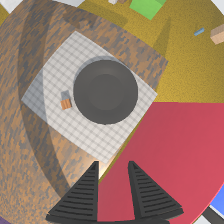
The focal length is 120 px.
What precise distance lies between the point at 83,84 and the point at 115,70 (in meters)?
0.123

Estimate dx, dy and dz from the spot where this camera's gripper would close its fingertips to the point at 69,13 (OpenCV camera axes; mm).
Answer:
(-179, -481, 234)

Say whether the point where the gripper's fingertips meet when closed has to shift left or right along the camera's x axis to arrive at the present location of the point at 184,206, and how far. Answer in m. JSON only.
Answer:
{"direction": "right", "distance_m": 0.316}

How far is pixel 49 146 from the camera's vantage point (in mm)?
387

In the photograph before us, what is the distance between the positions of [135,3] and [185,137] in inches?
60.08

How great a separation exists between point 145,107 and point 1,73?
623 mm

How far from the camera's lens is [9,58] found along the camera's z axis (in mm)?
325

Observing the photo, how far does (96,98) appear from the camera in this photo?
15.77 inches

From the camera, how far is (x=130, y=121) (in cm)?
43.2

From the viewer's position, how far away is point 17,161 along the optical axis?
1.191 feet

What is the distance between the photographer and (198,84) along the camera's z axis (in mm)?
1336

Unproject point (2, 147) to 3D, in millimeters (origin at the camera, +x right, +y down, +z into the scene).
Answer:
(-487, 160, 345)

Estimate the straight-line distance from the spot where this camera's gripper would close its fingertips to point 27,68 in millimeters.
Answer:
457

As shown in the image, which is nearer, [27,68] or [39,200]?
[27,68]

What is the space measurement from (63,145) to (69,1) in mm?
1441

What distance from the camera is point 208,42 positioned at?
4.475 ft

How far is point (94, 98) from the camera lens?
39.9 cm

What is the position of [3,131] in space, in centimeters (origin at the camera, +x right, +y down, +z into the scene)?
(-45.9, 8.4, 34.4)

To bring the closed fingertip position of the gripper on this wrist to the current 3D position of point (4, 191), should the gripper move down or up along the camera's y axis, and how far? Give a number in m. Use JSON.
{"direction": "down", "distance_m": 0.398}

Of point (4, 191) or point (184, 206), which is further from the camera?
point (4, 191)

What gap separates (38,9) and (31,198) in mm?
929

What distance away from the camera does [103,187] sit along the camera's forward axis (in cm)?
105.5

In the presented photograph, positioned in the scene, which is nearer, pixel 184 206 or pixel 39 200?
pixel 184 206

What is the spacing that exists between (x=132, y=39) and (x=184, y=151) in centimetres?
59.9

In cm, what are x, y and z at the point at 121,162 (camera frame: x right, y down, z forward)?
(9.7, 49.6, 106.9)
